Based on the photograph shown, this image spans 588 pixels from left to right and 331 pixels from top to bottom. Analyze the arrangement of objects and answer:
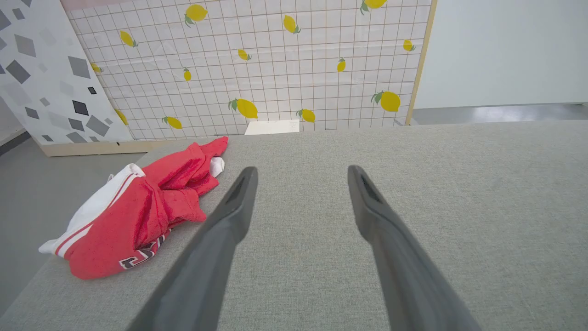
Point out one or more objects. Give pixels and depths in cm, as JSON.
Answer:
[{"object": "garment", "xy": [133, 212], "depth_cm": 23.3}]

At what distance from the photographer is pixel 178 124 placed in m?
1.004

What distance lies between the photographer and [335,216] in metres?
0.263

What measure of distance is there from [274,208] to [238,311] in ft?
0.384

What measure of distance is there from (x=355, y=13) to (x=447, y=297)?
2.845 feet

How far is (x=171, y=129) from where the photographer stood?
1024 mm

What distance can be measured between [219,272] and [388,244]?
5.3 centimetres

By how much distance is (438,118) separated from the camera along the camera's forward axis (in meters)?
1.147

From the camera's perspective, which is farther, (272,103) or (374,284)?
(272,103)

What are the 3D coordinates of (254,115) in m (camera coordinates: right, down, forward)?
(-0.171, -0.176, 0.967)

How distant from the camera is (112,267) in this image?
8.50 inches

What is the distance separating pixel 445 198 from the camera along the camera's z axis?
27.2 cm

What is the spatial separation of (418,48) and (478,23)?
37.6 cm

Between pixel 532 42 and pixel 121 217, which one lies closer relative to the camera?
pixel 121 217

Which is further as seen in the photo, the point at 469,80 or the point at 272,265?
the point at 469,80

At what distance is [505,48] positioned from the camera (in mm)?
942

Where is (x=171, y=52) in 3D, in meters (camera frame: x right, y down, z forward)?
(-0.455, -0.387, 0.819)

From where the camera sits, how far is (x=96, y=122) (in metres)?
1.014
